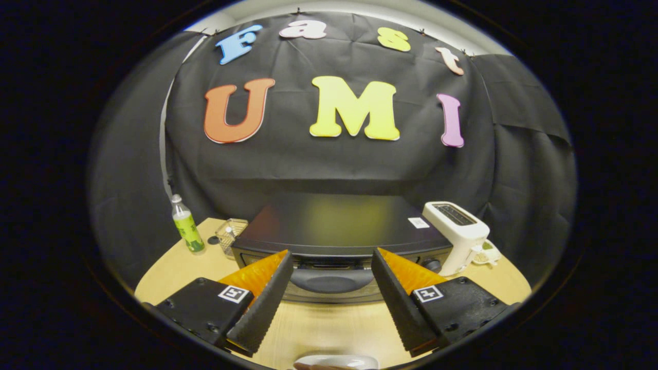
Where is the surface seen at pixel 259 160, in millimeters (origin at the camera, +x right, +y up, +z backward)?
(-258, 126, -545)

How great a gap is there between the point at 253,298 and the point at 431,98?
2.900 feet

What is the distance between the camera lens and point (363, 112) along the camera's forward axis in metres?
0.557

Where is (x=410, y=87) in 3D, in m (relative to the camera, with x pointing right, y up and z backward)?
(0.344, 0.526, -0.541)

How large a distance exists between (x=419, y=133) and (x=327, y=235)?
1.991 feet

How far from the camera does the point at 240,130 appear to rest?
0.511 meters

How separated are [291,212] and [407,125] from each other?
586mm

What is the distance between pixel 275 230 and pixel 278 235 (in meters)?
0.015

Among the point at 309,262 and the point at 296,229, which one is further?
the point at 296,229

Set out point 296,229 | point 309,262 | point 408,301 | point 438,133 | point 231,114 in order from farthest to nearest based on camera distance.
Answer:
1. point 438,133
2. point 231,114
3. point 296,229
4. point 309,262
5. point 408,301

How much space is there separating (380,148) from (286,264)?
1.856ft

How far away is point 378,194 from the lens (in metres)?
0.618

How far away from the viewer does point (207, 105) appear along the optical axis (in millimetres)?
454

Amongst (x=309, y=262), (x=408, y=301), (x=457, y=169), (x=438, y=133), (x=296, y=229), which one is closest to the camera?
(x=408, y=301)

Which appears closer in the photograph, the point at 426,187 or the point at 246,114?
the point at 246,114

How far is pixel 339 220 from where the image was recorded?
10.50 inches

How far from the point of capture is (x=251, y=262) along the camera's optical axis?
7.59 inches

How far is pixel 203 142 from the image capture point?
494 millimetres

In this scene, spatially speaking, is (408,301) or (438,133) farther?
(438,133)

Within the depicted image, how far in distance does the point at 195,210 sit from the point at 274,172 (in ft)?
1.456

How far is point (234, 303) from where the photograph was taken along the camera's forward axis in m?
0.053

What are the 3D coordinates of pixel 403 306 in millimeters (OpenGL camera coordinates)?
(38, -71, -64)

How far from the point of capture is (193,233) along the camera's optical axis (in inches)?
12.80
